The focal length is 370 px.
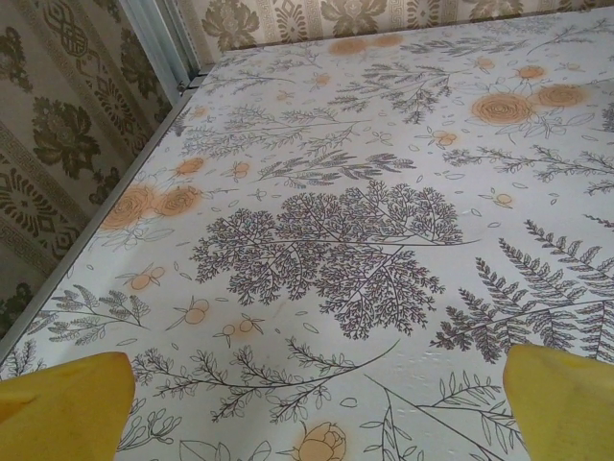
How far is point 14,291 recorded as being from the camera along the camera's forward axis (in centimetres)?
28.3

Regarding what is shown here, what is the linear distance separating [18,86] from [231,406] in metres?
0.295

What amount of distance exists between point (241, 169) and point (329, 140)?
0.069 meters

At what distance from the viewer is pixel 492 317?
6.59 inches

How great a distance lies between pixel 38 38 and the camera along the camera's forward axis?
0.302 metres

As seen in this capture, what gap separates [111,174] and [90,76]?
93mm

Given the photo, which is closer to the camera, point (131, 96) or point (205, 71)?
point (131, 96)

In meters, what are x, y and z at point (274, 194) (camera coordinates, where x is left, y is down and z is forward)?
(0.024, -0.024, 0.250)

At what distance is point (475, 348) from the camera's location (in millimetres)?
160

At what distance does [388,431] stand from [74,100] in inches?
14.37

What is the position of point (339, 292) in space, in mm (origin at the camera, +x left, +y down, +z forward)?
(-15, 31, 191)

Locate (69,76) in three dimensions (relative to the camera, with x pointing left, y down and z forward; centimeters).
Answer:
(21.4, -13.8, 32.9)

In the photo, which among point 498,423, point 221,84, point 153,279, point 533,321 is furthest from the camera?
point 221,84

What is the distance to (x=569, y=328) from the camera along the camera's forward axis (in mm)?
158

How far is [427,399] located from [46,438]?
0.130 metres

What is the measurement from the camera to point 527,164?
0.226 m

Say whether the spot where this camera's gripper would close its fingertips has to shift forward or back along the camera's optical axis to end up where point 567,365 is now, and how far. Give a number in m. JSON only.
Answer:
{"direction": "back", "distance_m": 0.017}

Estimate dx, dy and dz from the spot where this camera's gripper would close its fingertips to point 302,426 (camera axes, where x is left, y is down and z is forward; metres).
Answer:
(0.005, 0.046, 0.058)

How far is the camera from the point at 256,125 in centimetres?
31.3

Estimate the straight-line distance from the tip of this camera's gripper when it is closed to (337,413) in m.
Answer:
0.072

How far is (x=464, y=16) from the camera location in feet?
1.242

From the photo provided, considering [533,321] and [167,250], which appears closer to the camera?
[533,321]

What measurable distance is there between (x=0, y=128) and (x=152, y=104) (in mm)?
183

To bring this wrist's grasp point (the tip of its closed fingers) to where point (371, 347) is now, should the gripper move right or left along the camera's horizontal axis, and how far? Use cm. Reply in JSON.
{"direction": "right", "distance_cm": 2.6}

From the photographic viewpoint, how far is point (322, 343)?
174 millimetres

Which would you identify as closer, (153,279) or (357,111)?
(153,279)

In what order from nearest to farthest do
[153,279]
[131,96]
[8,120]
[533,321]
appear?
1. [533,321]
2. [153,279]
3. [8,120]
4. [131,96]
